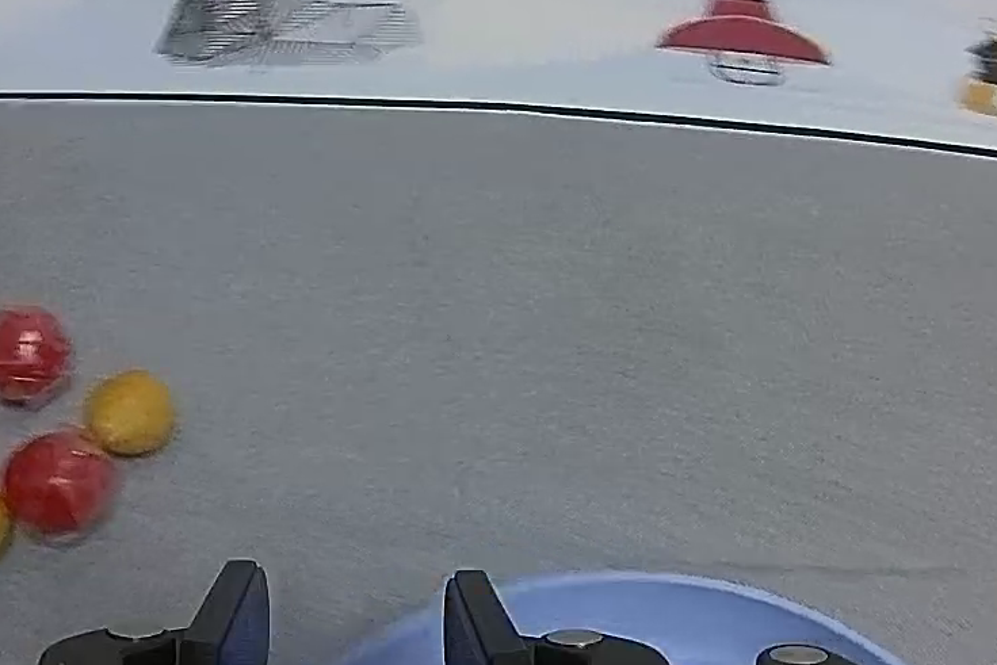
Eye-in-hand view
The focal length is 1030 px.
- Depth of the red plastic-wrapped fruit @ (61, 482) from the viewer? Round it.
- 11 inches
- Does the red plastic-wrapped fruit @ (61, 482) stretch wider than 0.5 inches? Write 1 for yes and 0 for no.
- 1
